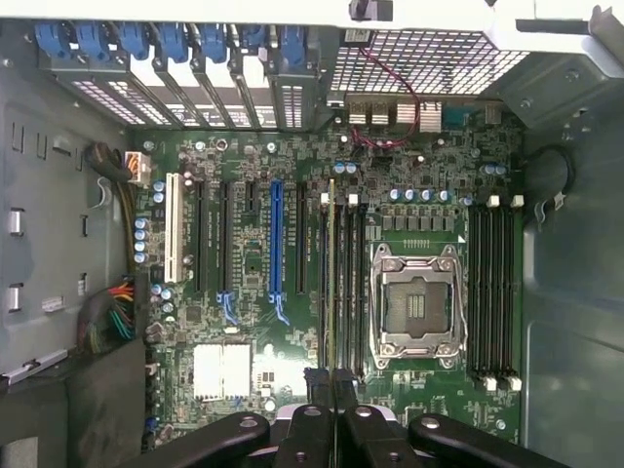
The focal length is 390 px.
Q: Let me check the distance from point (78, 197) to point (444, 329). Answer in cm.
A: approximately 28.9 centimeters
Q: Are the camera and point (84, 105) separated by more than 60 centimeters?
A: no
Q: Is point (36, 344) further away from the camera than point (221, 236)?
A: no
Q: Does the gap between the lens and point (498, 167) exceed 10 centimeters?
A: yes
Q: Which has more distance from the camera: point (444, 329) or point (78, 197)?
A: point (444, 329)
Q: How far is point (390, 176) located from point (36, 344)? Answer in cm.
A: approximately 26.7 centimeters
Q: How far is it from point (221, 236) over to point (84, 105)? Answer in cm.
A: approximately 13.1 centimeters
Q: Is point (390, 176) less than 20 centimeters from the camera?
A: no
